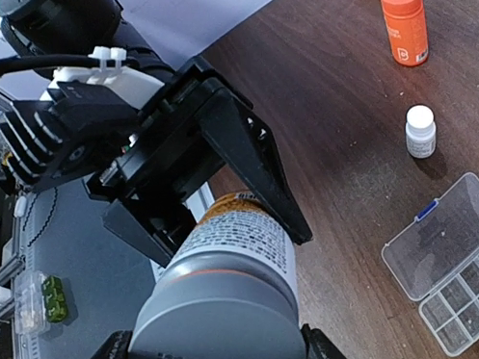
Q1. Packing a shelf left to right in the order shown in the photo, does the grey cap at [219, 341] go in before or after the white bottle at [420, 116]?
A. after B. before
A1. B

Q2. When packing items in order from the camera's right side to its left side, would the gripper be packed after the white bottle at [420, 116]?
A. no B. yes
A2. B

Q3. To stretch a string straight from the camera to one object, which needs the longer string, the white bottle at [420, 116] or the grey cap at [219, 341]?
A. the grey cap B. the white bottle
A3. B

